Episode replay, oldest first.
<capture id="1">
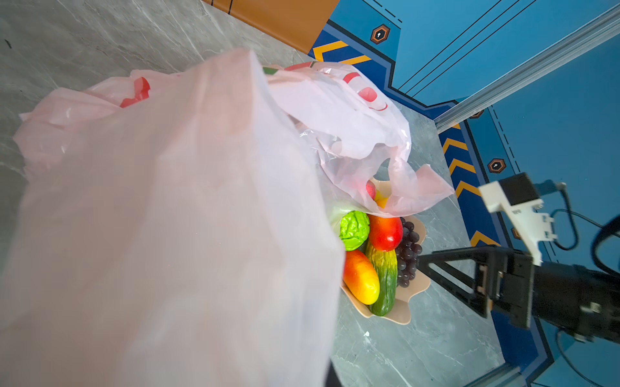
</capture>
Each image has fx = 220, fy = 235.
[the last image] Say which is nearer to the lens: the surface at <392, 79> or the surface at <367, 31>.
surface at <367, 31>
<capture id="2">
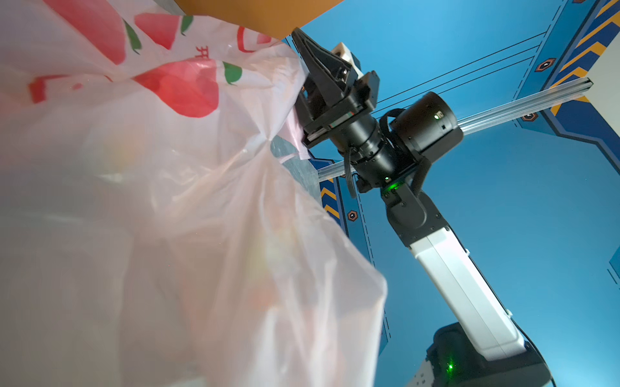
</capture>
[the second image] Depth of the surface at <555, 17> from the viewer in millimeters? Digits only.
539
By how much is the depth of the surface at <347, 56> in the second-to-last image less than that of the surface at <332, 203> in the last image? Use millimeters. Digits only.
396
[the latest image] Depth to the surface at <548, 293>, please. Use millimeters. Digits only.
611
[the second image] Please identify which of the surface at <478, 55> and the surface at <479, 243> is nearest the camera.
surface at <478, 55>
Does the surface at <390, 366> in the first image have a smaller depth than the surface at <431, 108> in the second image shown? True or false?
false
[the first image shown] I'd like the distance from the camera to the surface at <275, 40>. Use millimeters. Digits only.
504
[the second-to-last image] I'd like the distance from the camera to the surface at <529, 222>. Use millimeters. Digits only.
240
